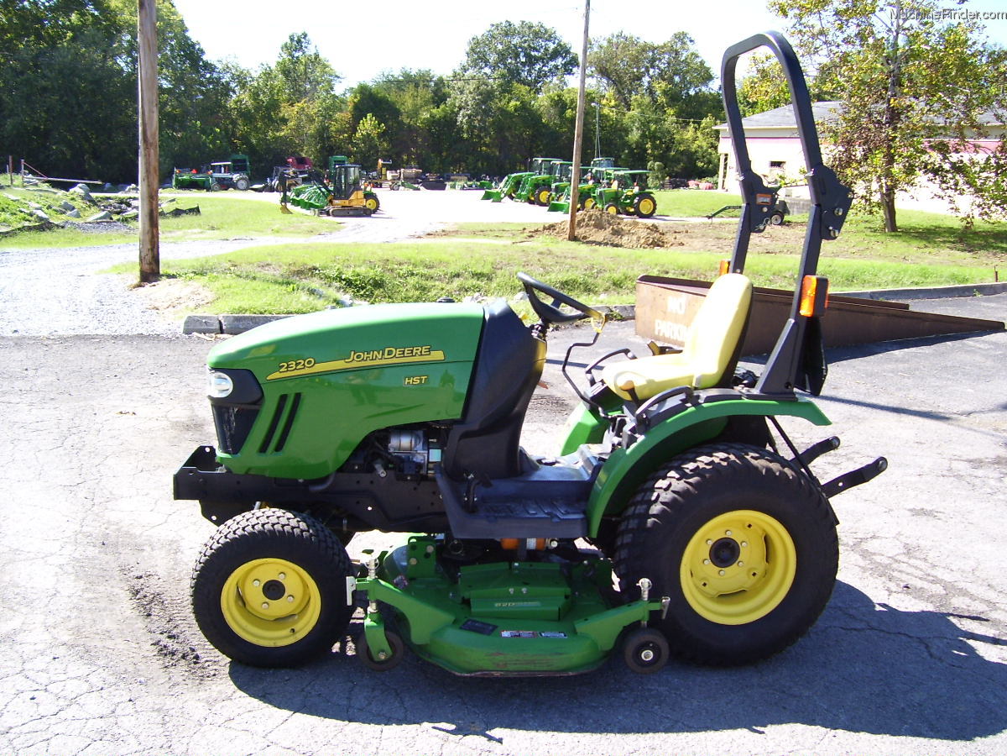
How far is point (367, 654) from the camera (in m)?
3.388
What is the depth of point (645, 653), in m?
3.458
